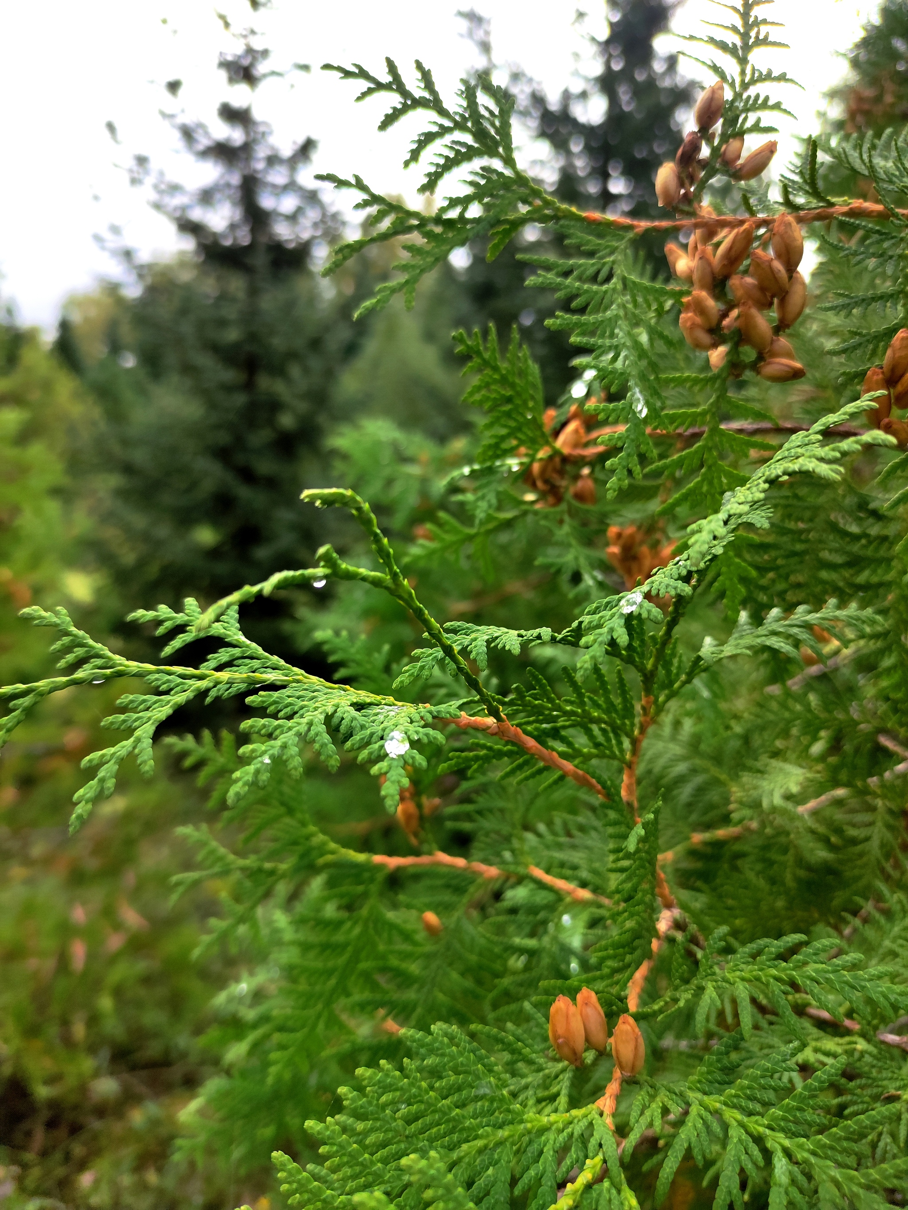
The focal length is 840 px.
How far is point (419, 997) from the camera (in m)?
0.173
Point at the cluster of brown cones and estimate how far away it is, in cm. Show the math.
Position in the image: (742, 293)
Endpoints: (707, 207), (776, 381)
Span in the image = √((776 − 707)² + (381 − 207)²) = 187 px
Actual span ≈ 3.1 cm
Distance = focal length × actual span ÷ span in the image = 840 × 3.1 ÷ 187 = 13.9 cm
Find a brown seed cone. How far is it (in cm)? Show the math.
Position in the image: (566, 1031)
Endpoints: (560, 996), (574, 1066)
Span in the image = √((574 − 560)² + (1066 − 996)²) = 71 px
Actual span ≈ 1.0 cm
Distance = focal length × actual span ÷ span in the image = 840 × 1.0 ÷ 71 = 11.8 cm
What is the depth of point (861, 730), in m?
0.156
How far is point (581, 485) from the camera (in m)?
0.177
